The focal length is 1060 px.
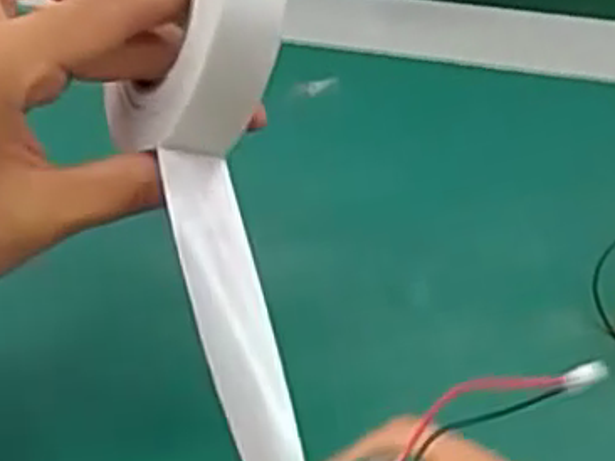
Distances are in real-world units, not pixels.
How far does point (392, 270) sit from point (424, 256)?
13mm

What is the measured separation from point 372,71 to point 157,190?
0.580 ft

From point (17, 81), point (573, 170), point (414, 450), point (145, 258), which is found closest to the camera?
point (414, 450)

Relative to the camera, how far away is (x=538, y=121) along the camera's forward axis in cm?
42.5

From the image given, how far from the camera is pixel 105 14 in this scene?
28.1cm

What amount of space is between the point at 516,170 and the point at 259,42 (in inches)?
6.38

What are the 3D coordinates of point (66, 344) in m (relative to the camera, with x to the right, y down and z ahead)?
(-0.082, 0.039, 0.365)

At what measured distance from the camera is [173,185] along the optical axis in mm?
292

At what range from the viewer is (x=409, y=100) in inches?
17.39

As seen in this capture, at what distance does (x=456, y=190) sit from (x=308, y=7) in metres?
0.128

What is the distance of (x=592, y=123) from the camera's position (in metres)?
0.419

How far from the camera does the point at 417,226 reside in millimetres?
407

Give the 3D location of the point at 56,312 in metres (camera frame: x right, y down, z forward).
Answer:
(-0.086, 0.028, 0.369)

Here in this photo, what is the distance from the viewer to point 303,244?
40.8cm

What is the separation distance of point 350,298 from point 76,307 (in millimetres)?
99

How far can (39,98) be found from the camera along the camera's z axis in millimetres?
279

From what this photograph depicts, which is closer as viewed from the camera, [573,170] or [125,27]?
[125,27]

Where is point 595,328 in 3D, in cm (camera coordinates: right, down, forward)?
(9.7, 3.3, 35.3)

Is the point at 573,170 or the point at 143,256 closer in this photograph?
the point at 143,256

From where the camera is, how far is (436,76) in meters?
0.447

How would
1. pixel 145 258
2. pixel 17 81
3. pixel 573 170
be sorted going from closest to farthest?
pixel 17 81, pixel 145 258, pixel 573 170

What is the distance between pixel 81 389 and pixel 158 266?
0.159ft
